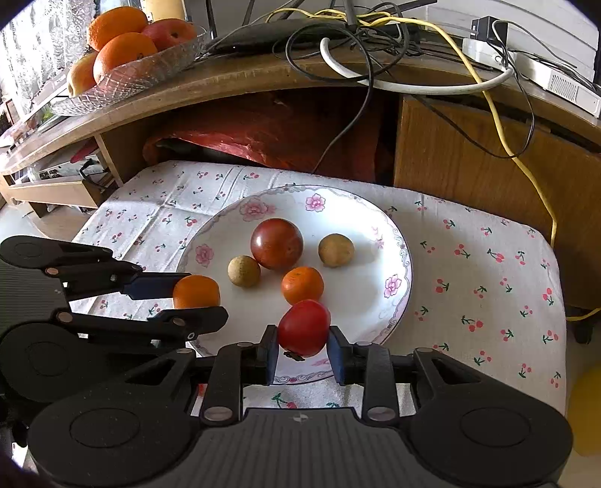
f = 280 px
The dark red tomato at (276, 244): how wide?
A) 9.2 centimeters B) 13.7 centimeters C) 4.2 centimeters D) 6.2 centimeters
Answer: C
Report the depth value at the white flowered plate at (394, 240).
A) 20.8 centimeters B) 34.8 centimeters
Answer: A
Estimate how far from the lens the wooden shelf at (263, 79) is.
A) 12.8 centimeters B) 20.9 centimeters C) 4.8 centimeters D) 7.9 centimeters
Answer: B
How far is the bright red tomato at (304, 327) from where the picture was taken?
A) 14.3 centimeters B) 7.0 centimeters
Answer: A
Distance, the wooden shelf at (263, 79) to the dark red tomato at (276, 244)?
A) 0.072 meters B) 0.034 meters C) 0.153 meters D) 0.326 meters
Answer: C
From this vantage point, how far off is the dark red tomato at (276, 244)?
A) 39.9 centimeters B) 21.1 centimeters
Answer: B
